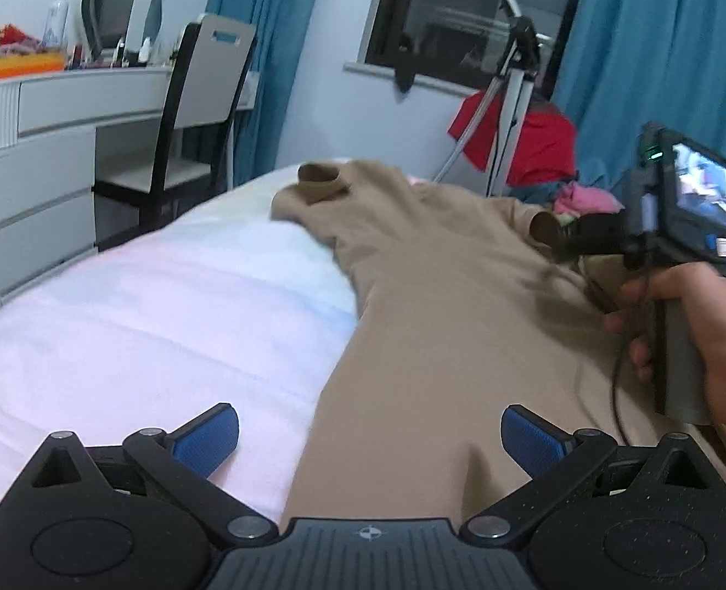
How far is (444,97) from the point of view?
1.487 metres

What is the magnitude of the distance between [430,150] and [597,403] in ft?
4.950

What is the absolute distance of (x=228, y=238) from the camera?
322 millimetres

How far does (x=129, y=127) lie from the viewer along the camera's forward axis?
1.051 m

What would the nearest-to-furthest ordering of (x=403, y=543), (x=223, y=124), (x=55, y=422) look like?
(x=403, y=543)
(x=55, y=422)
(x=223, y=124)

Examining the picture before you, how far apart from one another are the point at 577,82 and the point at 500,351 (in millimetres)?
1447

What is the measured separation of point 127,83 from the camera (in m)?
0.875

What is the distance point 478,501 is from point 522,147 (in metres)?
1.223

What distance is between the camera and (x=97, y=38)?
976mm

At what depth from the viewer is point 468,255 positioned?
370 mm

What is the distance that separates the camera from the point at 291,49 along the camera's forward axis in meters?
1.507

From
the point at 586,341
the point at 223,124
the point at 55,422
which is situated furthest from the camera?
the point at 223,124

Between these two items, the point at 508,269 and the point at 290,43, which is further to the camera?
the point at 290,43

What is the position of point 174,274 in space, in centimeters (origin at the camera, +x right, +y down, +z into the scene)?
(-12.8, -1.4, 25.7)

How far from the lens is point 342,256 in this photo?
32.3 cm

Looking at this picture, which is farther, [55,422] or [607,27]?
[607,27]

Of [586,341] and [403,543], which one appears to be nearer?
[403,543]

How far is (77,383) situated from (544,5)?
6.222 feet

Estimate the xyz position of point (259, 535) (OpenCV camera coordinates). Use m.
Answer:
(-0.017, 0.040, 0.058)

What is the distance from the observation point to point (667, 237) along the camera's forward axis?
199mm

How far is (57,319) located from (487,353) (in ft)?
0.863

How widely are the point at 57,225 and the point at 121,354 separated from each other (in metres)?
0.931

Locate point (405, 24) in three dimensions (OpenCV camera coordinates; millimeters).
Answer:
(176, -1177, 1494)
